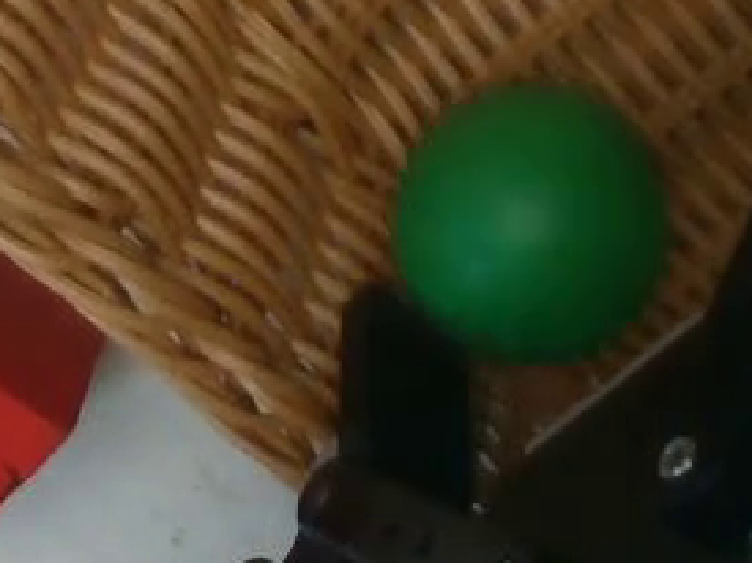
Q1. Set the gripper width for the green ball: how wide is it? In centimetres, please. Roughly is fine.
A1. about 4 centimeters

Q2. How much is the distance from the basket at (154, 20) to the green ball at (531, 214)? In centimetres, please. Roughly is fine.
A2. about 7 centimeters

Q3. please estimate depth for the green ball
In centimetres, please. Roughly is fine.
A3. about 25 centimeters

Q4. Tell me the distance from the camera to the basket at (154, 20). In centimetres, please. Roughly is fine.
A4. about 26 centimeters

